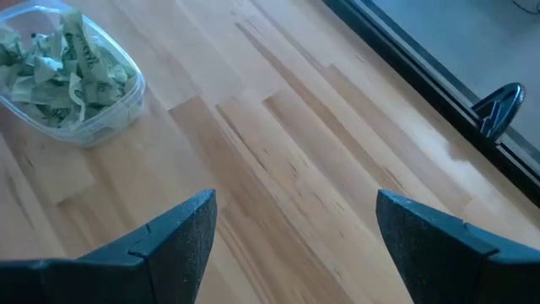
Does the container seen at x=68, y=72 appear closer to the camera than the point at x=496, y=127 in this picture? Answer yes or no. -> Yes
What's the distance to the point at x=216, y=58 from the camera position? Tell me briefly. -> The distance from the camera to the point at x=216, y=58 is 32.3 centimeters.
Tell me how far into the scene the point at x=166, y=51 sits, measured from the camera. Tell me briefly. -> The point at x=166, y=51 sits 31.5 centimeters from the camera.
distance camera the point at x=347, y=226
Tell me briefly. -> From the lens, the point at x=347, y=226 is about 26.8 centimeters away.
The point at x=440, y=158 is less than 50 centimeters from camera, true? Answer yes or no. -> Yes
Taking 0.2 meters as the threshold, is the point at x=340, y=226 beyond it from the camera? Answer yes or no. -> Yes
